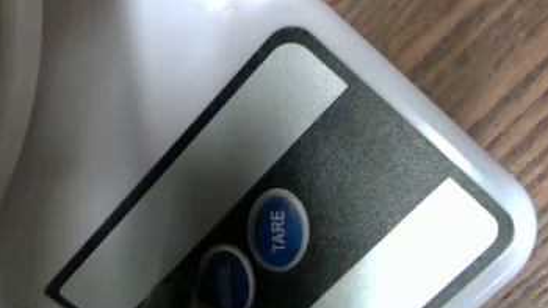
[request] Tell me how far into the scene the surface at (370, 38) sits, measured from the camera. Answer in cm. Just the number.
[reply] 10.5
[request] Please tell me the depth of the surface at (310, 246) as seen from the camera. Answer in cm. Just the number.
[reply] 9.4
[request] quick q: the surface at (185, 30) under 6.3 centimetres from the cam?
[reply] No
[request] dist the surface at (185, 30) to the surface at (310, 246)? Answer in cm. Just the number.
[reply] 4.4
[request] Compute the depth of the surface at (288, 17) in camera coordinates. Answer in cm. Just the number.
[reply] 8.5
[request] Range to the surface at (417, 168)? Answer in cm. Just the number.
[reply] 9.2
[request] how far away is the surface at (16, 28) from the camera in this shot
Answer in cm. Just the number.
[reply] 8.3
[request] How much is the distance from the surface at (351, 46) to the surface at (16, 28)? Answer in cm. Just the number.
[reply] 5.8
